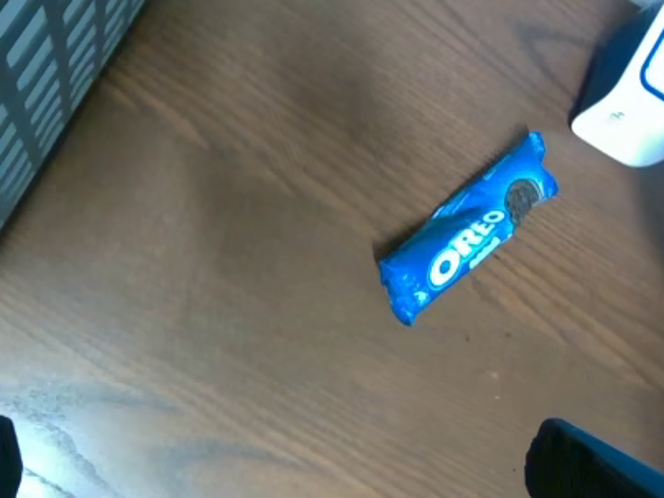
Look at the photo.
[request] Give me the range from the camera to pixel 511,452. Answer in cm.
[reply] 45.3 centimeters
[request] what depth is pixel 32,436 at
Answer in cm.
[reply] 34.0 centimeters
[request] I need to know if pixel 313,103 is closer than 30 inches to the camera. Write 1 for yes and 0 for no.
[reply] 1
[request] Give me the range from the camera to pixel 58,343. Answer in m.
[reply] 0.353 meters
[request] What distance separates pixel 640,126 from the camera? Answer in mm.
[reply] 484 millimeters
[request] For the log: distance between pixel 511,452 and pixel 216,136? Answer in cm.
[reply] 35.0 centimeters
